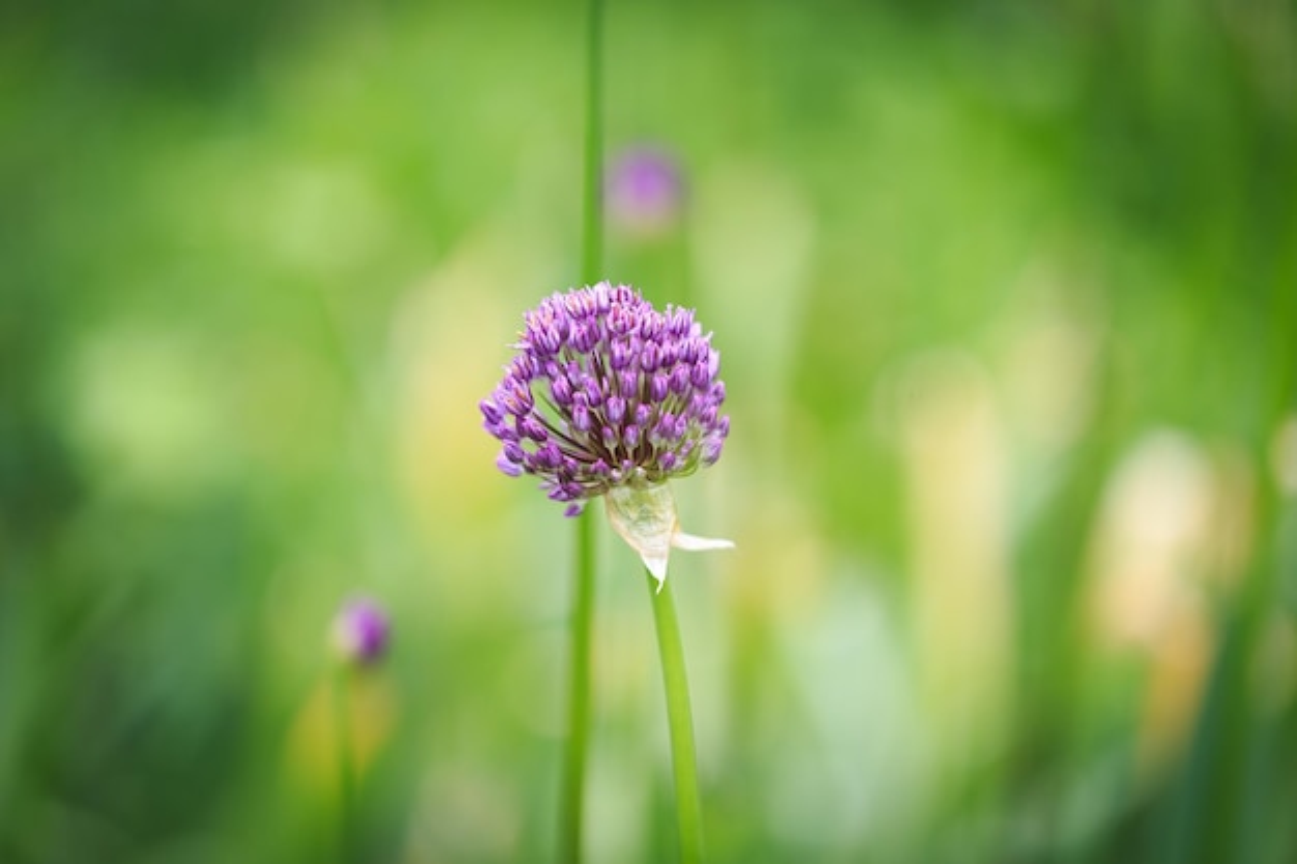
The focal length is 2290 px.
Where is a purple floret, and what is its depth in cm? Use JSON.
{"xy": [608, 394], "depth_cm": 55.2}
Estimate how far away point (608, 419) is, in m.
0.550
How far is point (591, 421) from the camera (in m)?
0.550
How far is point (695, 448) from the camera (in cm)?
55.8
